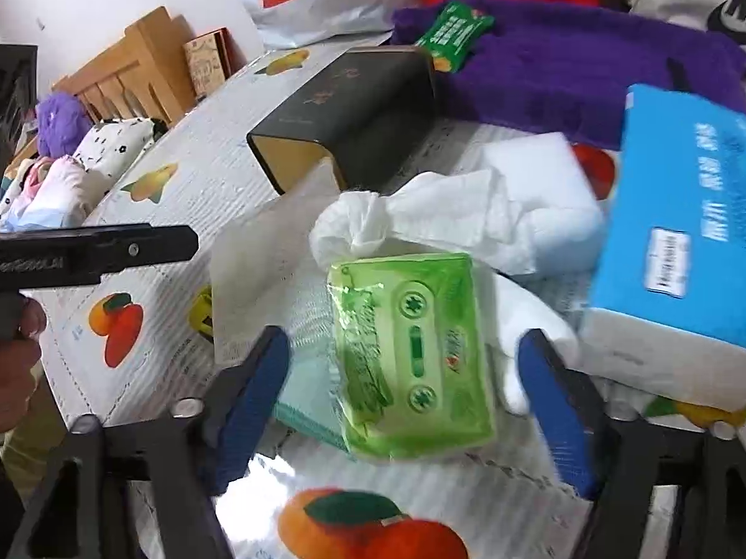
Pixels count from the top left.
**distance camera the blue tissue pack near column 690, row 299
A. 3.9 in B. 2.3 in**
A

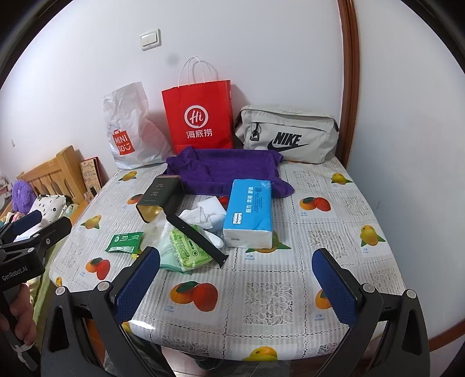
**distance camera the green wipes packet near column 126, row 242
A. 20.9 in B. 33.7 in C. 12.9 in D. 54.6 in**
C

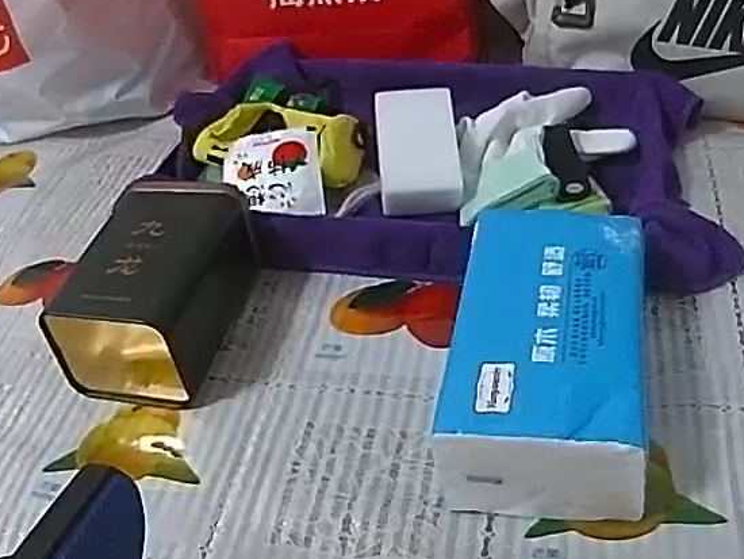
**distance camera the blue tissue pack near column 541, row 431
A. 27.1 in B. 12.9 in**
B

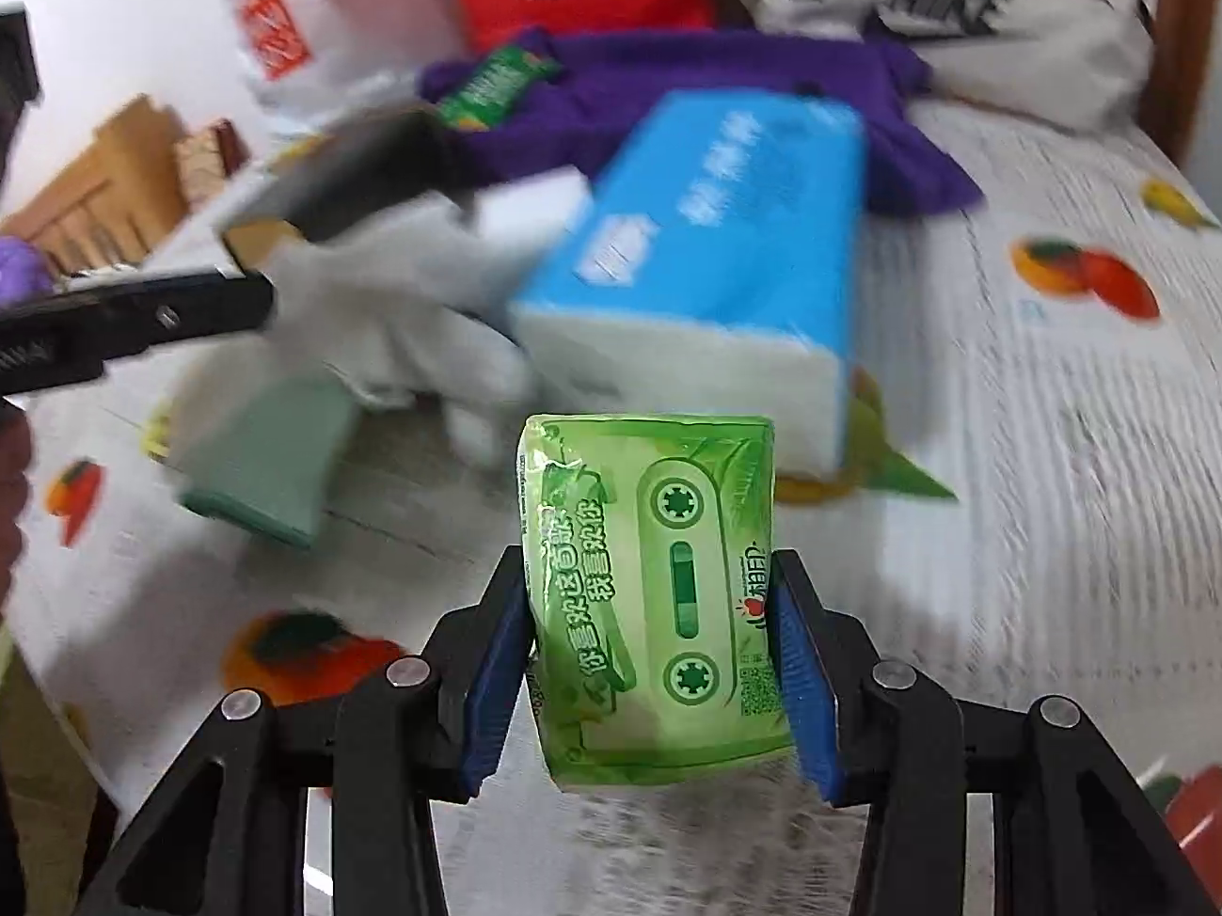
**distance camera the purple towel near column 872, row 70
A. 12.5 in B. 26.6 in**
A

